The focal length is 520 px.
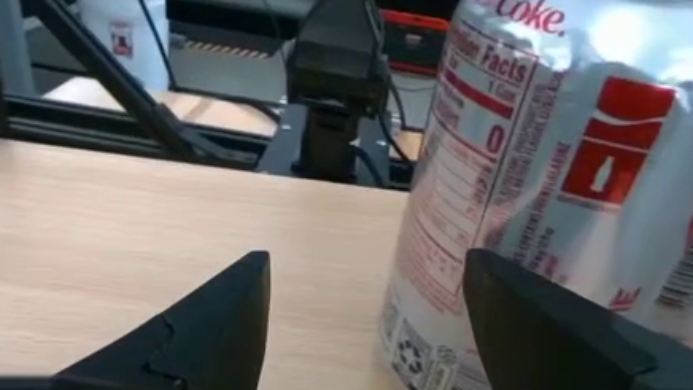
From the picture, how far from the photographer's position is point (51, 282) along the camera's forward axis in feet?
0.556

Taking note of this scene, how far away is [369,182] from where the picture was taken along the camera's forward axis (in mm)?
470

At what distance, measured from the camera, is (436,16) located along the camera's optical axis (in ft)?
2.623

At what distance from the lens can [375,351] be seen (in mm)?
172

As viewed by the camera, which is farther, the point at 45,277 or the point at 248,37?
the point at 248,37

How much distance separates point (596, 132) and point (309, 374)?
0.108 meters

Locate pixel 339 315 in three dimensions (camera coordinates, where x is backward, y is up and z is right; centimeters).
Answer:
(-18.4, -4.3, -0.3)

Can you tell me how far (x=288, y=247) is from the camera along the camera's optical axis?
20.9cm

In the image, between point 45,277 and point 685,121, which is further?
point 45,277

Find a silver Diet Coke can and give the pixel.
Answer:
(568, 163)

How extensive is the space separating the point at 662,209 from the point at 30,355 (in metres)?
0.166

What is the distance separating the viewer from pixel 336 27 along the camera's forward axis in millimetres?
421

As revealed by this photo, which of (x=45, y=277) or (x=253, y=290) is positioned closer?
(x=253, y=290)

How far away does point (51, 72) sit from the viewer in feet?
7.179

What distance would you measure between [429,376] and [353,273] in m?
0.061

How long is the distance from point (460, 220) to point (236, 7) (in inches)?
31.10

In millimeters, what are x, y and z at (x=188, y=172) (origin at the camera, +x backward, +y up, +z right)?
(-241, 11, -75)

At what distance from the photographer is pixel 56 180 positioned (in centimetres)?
21.6
